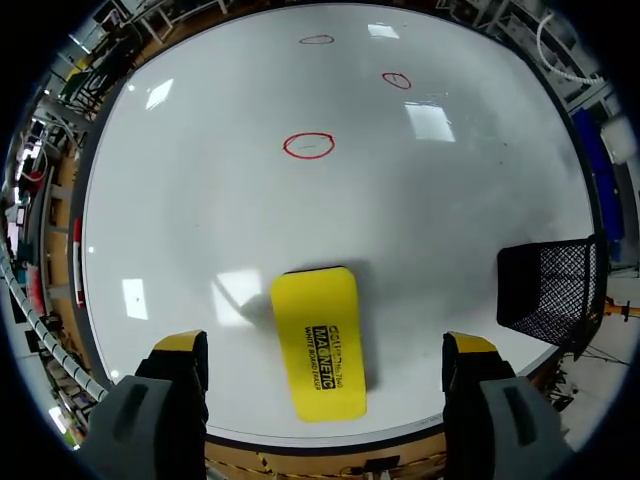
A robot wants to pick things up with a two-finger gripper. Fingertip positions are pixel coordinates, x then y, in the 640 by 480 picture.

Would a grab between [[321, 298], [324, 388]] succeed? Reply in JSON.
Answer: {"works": false, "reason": "too_narrow"}

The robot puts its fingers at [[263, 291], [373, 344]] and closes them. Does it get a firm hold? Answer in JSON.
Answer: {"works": true}

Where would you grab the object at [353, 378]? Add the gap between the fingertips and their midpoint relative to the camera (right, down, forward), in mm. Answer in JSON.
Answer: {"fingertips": [[273, 350], [374, 340]], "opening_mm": 72, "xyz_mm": [-1, 71, 133]}

